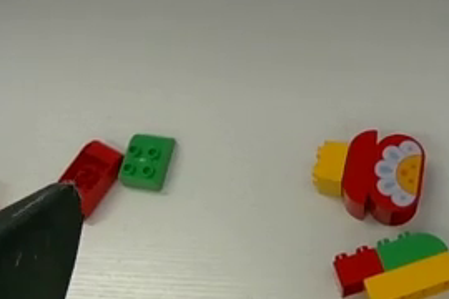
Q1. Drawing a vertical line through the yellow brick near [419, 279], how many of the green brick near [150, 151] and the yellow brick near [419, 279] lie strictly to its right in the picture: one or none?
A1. none

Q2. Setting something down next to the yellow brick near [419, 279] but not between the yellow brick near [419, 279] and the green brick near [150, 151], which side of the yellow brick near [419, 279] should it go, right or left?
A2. right

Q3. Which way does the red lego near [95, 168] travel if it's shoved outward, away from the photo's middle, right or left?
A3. left

